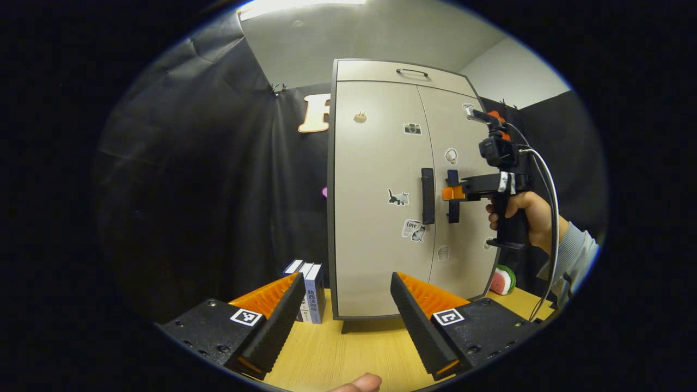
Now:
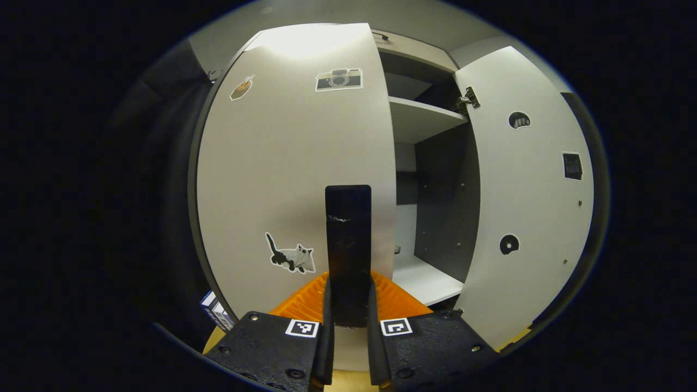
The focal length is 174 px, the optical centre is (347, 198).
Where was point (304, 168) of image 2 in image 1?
[404, 161]
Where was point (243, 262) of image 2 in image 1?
[375, 202]
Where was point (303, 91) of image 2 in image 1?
[398, 127]
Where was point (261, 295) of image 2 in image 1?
[379, 222]
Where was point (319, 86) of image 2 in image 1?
[405, 125]
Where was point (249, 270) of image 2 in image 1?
[377, 207]
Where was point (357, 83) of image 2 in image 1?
[420, 123]
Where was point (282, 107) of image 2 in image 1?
[391, 134]
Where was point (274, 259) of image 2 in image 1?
[391, 200]
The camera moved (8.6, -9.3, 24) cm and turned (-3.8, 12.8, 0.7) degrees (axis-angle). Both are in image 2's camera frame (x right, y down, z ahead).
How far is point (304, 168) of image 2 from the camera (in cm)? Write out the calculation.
Same point in image 1: (404, 161)
Lens distortion: too large to triangulate
Depth by eye: about 15.9 cm
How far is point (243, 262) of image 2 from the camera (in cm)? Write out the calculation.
Same point in image 1: (375, 202)
Lens distortion: too large to triangulate
Depth by eye: about 15.0 cm
